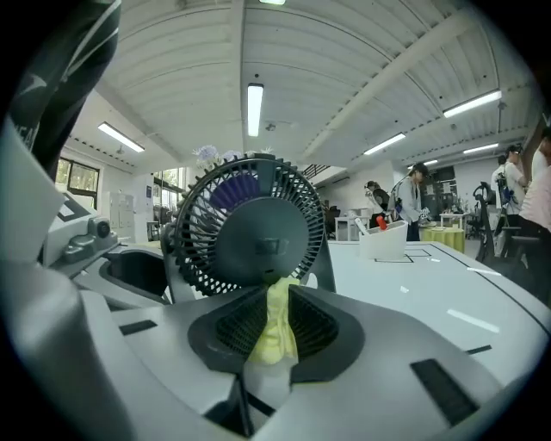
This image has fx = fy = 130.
Who's farther from the camera here, the spot at pixel (312, 115) or the round grille located at (202, 232)?
Answer:
The spot at pixel (312, 115)
What distance separates the spot at pixel (300, 156) from the camera (centimeters)?
Answer:
381.1 cm
Give me the depth of the yellow cloth located at (275, 332). Report lengths in centimeters.
Answer:
9.4 cm
Give the depth of the spot at pixel (332, 313) relative to the camera. Report lengths in centimeters.
Answer:
5.8 cm
Which of the two, the spot at pixel (355, 231) or the spot at pixel (250, 228), is further from the camera?
Answer:
The spot at pixel (355, 231)
Figure out whether the spot at pixel (244, 256) or the spot at pixel (330, 156) is nearer the camera.
Answer:
The spot at pixel (244, 256)
how far is the spot at pixel (332, 313) from the round grille located at (202, 232) in real life
Report lengths in centimeters.
Answer:
9.7 cm
